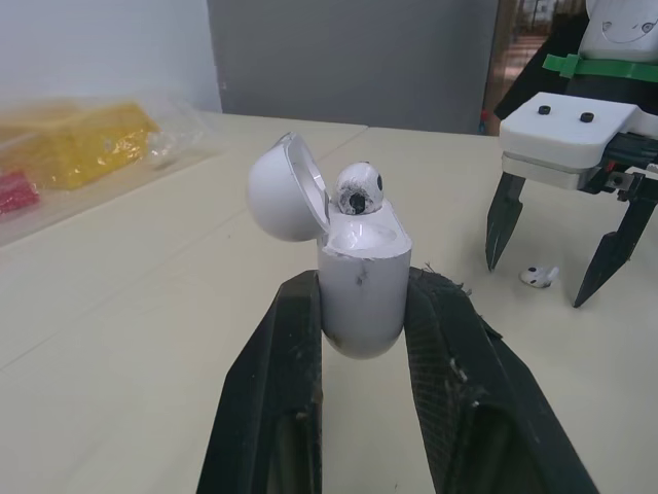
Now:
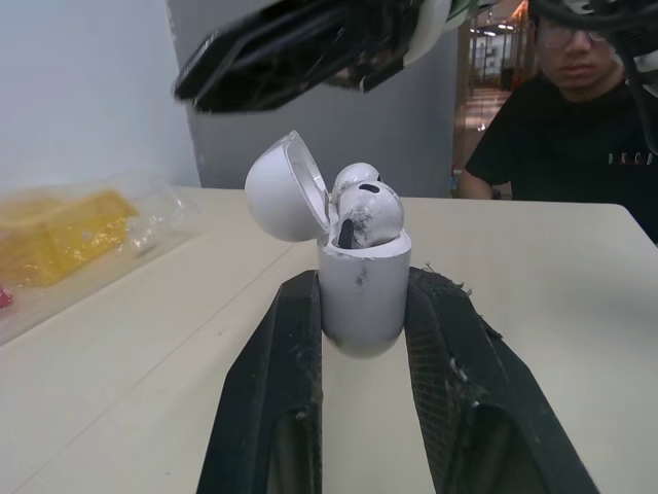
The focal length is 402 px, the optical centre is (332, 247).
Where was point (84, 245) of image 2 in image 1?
[106, 152]
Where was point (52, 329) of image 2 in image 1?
[76, 225]
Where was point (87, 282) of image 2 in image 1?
[108, 188]
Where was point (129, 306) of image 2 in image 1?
[147, 211]
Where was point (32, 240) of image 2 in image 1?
[57, 141]
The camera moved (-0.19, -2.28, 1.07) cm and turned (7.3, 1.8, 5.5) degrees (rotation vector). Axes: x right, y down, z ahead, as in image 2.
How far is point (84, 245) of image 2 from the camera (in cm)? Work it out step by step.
Match in image 1: (106, 152)
Lens distortion: small
Without the rotation = (106, 152) rotated by (-7.3, -1.8, -5.5) degrees = (88, 226)
Disparity in y = 226 − 245 = -19 px
Pixels from centre = 226 − 247 = -21 px
Depth = (focal length × move down − pixels from centre × move ahead) / disparity = (402 × (-2.28) − (-21) × 1.07) / (-19) = (-916.56 − (-22.47)) / (-19) = -894.09 / (-19) = 47.1 cm
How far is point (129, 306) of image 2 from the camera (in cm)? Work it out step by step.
Match in image 1: (147, 211)
Lens distortion: small
Without the rotation = (147, 211) rotated by (-7.3, -1.8, -5.5) degrees = (131, 281)
Disparity in y = 281 − 306 = -25 px
Pixels from centre = 281 − 247 = 34 px
Depth = (focal length × move down − pixels from centre × move ahead) / disparity = (402 × (-2.28) − 34 × 1.07) / (-25) = (-916.56 − 36.38) / (-25) = -952.94 / (-25) = 38.1 cm
